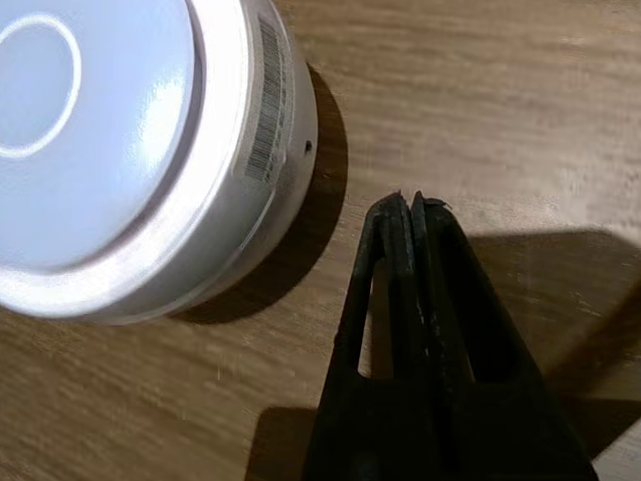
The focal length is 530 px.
Operator: From this vantage point, how far off is the point at (173,219)?
Robot: About 0.087 m
Operator: Say which is nearer to the lens: the point at (4,289) or the point at (401,188).
Robot: The point at (4,289)
Operator: What's the range from the camera to the point at (78,242)?
Robot: About 0.088 m
